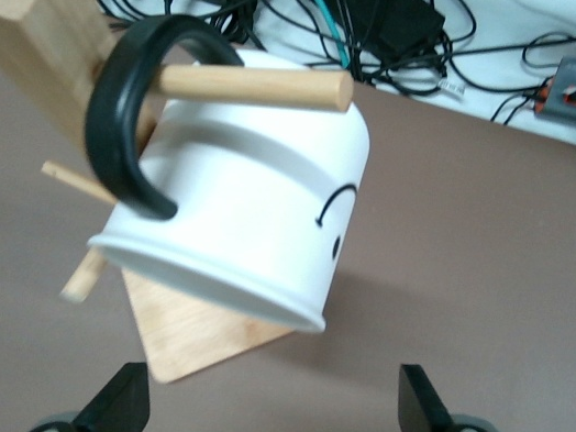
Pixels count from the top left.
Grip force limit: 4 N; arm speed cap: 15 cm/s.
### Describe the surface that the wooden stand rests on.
a plain brownish-grey surface

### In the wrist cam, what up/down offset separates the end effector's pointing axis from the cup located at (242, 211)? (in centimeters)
Up by 7 cm

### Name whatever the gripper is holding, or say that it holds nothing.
nothing

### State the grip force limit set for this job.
4 N

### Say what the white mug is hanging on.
a wooden peg of a rack

